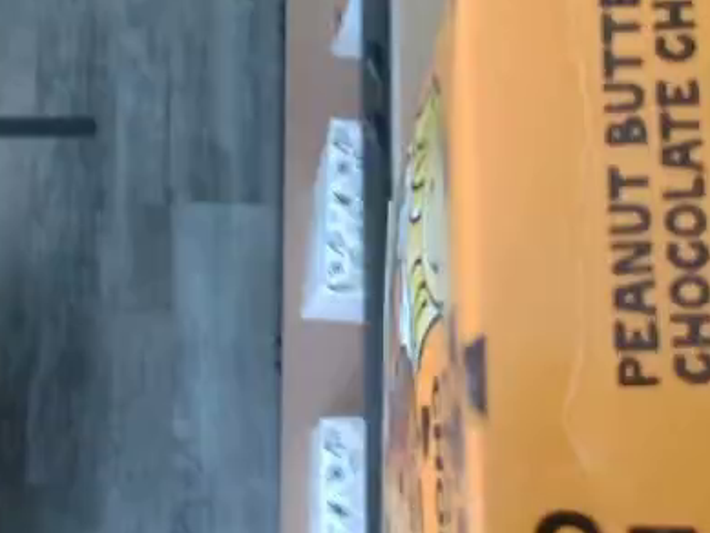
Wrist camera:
How far back from the lens is pixel (79, 502)? Give it in mm.
=> 946 mm
Tell me how far into the scene pixel (26, 329) sits, measured from the camera. Give it in mm.
=> 969 mm
How far back from the lens is pixel (92, 320)? Give it in mm.
=> 976 mm
Say whether pixel (274, 236) is located less than 500 mm from the camera that shot this. (Y/N)
=> N
